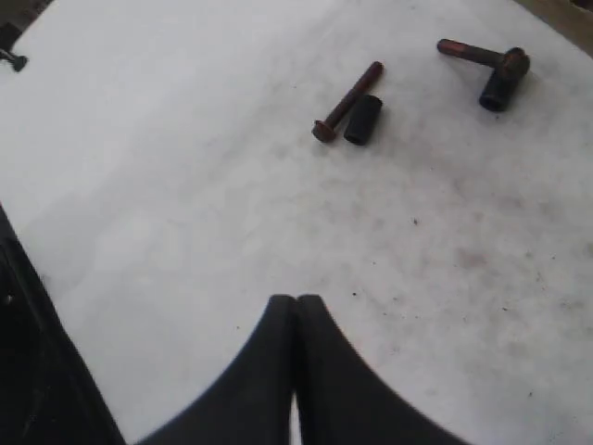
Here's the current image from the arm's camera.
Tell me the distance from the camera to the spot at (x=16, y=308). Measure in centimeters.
41.0
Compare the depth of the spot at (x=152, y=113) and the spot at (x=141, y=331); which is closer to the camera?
spot at (x=141, y=331)
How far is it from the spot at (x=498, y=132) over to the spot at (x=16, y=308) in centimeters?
42.2
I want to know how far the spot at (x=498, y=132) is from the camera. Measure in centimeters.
29.2
